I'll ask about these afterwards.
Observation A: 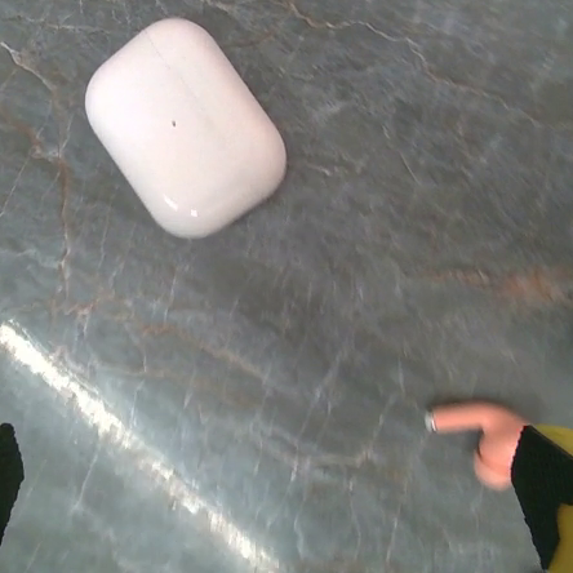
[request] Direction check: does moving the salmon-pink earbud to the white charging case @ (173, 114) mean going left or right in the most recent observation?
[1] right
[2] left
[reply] 2
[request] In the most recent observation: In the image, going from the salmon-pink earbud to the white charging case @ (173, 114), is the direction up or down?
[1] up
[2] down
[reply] 1
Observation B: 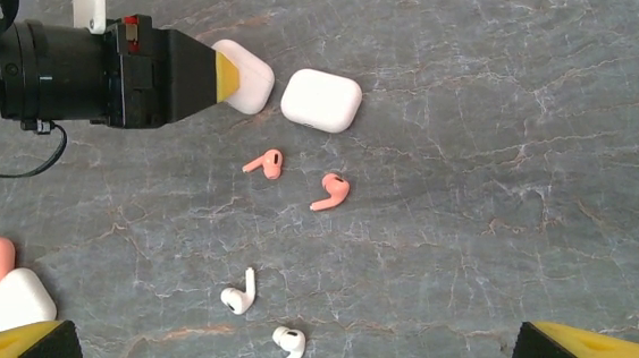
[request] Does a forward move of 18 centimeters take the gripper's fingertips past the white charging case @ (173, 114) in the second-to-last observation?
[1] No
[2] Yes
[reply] 2
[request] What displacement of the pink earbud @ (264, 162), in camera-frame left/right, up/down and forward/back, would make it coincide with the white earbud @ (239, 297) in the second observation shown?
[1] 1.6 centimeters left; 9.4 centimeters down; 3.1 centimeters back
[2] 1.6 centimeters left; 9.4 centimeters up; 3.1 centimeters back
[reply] 1
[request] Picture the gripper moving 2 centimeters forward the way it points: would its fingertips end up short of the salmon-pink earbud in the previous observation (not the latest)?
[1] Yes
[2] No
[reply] 1
